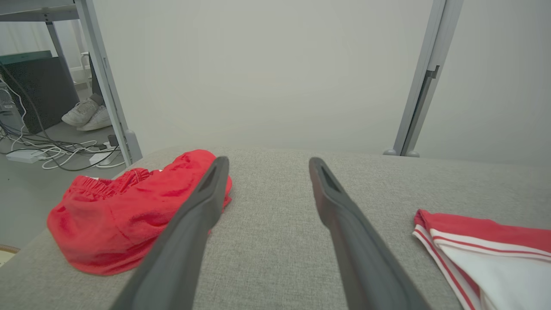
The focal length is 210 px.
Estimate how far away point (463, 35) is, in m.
0.510
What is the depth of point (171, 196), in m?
0.229
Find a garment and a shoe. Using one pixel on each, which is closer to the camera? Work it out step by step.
Garment: at (490, 255), depth ≈ 18.5 cm
Shoe: at (79, 114), depth ≈ 132.9 cm
Depths: 18.5 < 132.9
Closer to the camera: garment
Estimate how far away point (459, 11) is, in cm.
48.9
